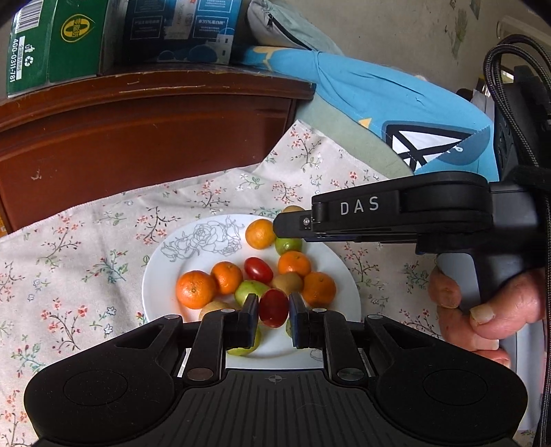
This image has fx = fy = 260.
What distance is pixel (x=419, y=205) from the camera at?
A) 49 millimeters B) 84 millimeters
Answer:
B)
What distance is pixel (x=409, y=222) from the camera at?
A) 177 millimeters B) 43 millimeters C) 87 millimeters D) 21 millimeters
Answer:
C)
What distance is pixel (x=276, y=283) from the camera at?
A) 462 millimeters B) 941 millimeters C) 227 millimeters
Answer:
C)
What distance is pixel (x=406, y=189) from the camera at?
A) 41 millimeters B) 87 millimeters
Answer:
B)
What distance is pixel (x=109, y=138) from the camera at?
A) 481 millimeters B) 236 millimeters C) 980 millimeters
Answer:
B)
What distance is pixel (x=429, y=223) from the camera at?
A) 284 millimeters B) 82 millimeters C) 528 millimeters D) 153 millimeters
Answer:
B)
